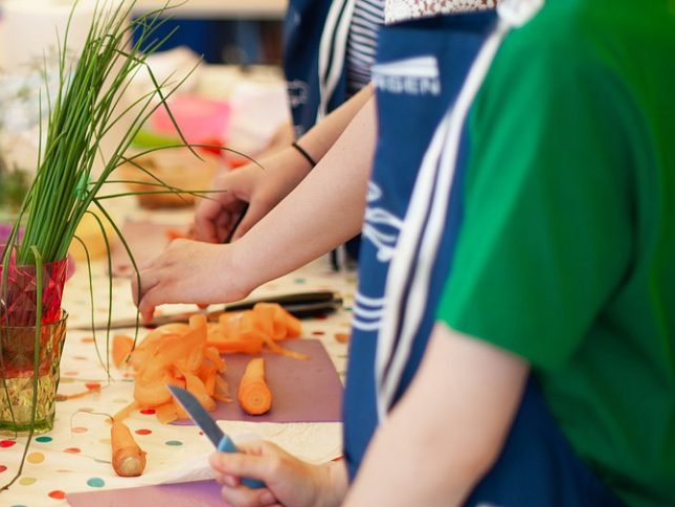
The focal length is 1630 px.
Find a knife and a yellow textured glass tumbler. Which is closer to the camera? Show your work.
Knife: pixel (214, 312), depth ≈ 170.4 cm
Yellow textured glass tumbler: pixel (19, 374), depth ≈ 140.4 cm
Comparison: 140.4 < 170.4
Closer to the camera: yellow textured glass tumbler
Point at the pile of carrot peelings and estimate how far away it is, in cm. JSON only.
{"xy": [204, 356], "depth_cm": 153.9}
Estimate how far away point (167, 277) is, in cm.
153.0
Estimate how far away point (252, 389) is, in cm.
150.2
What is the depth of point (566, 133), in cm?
101.6
